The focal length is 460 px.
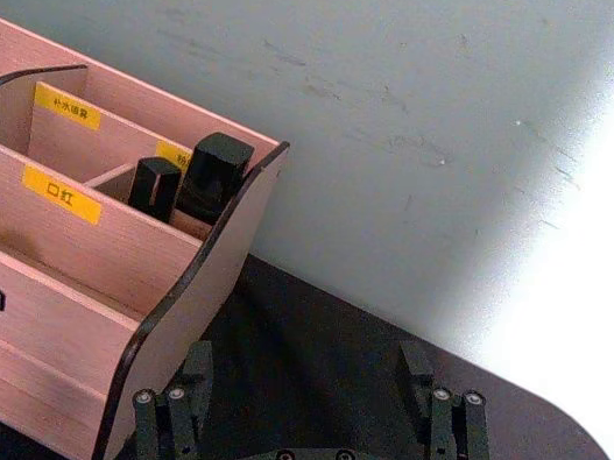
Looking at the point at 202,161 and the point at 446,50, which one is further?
the point at 446,50

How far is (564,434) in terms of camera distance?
39.4 centimetres

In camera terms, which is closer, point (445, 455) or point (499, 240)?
point (445, 455)

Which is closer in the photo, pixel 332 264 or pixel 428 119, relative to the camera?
pixel 428 119

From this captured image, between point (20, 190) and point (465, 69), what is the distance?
12.52 inches

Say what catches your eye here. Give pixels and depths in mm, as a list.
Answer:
- box [43,281]: 196 mm

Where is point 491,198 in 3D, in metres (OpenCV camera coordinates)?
(0.152, -0.026, 0.387)

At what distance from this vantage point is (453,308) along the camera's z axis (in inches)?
17.12

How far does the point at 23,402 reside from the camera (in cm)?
23.2

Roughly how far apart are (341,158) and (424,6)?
13.5 cm

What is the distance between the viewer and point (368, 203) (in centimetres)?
41.3

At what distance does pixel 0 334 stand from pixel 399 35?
1.078ft

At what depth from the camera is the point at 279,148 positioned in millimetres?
311

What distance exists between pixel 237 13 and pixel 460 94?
19.5 cm

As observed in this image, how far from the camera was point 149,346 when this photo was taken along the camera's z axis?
7.85 inches

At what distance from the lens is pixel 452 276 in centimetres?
42.3

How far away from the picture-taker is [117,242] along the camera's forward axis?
247 mm

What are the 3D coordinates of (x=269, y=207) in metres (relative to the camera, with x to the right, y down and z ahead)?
(-0.036, -0.021, 0.437)
